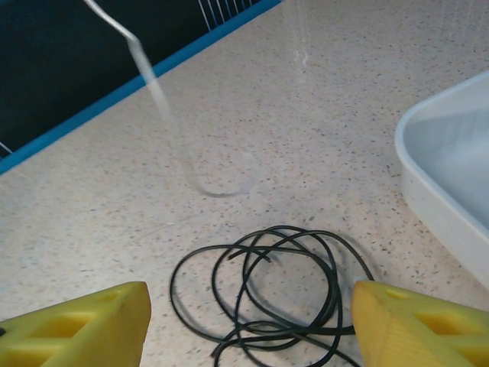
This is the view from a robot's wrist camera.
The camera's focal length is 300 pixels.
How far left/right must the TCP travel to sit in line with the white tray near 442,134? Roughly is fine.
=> right by 16 centimetres
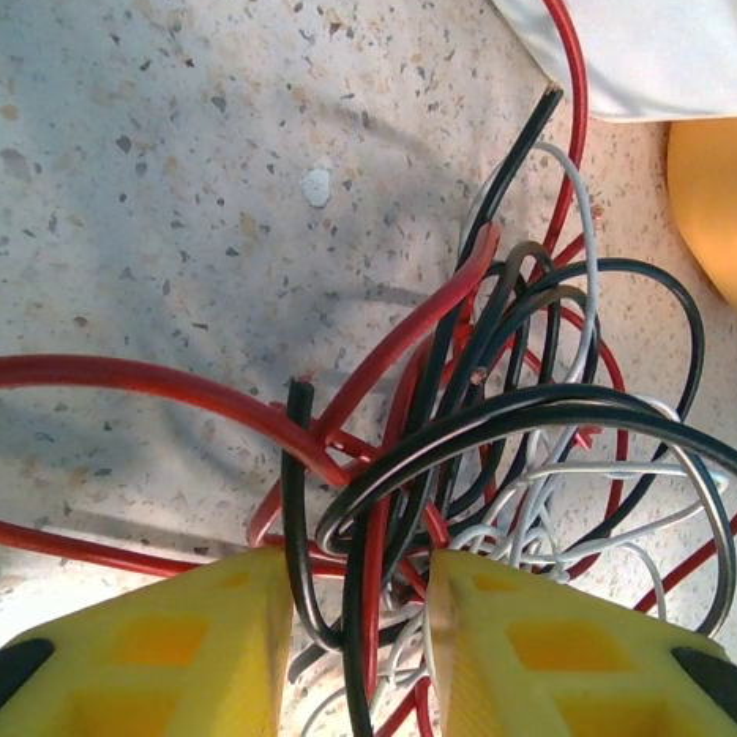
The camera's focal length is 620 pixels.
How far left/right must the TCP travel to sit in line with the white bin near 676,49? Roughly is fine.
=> right by 7 centimetres
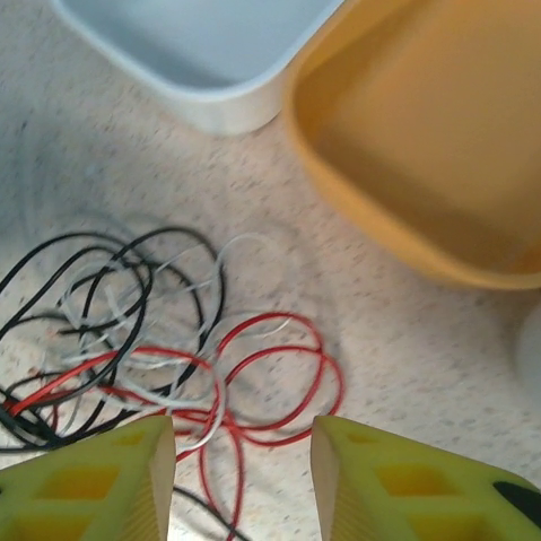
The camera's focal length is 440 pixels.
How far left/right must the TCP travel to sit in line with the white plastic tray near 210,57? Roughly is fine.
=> left by 2 centimetres
